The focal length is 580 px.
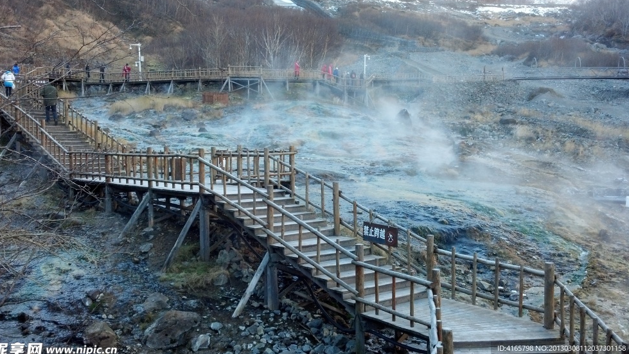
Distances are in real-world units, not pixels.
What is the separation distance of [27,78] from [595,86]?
48.0 metres

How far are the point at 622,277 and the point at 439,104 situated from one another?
89.5 ft

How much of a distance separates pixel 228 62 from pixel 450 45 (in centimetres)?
3315

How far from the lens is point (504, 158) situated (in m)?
27.7

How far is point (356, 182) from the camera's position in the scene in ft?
72.1

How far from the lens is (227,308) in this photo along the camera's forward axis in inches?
457

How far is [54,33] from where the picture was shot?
5.65 m

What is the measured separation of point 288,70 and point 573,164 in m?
21.3

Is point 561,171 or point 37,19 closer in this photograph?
point 37,19

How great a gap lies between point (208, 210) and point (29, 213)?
16.8ft

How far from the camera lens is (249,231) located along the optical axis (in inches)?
472

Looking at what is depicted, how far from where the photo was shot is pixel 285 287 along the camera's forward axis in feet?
41.1

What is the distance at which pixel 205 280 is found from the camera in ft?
40.4

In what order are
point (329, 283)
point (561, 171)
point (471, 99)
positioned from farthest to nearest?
point (471, 99), point (561, 171), point (329, 283)

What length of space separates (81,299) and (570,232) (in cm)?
1470

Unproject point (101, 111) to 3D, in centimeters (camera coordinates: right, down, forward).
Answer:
(-1226, -377, 3315)

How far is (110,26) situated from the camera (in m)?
5.66

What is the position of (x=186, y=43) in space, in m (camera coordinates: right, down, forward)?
(-13.01, -13.52, 58.44)

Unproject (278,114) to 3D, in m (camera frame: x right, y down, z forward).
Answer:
(-2.09, -3.65, 33.48)

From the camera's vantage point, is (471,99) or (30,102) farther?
(471,99)

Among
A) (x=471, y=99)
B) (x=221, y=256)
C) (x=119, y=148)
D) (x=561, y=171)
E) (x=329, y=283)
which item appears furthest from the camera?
(x=471, y=99)

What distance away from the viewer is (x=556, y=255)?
16650 mm

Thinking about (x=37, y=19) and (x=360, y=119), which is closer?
(x=37, y=19)
